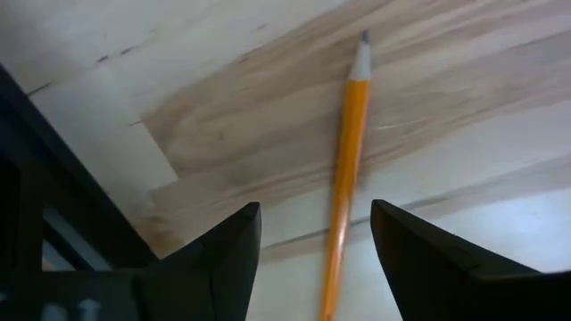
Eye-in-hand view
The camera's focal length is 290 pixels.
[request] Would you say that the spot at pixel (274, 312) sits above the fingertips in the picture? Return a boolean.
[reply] false
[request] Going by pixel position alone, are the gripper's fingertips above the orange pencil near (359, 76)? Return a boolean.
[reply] false
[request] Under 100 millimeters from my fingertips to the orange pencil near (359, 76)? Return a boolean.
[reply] true
